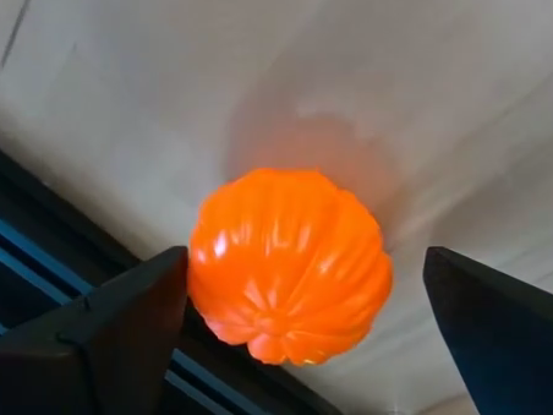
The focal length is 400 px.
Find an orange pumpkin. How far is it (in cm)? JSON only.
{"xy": [289, 280], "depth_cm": 7.9}
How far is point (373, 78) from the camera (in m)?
0.090
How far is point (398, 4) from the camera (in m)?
0.082
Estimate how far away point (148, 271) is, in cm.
8.7
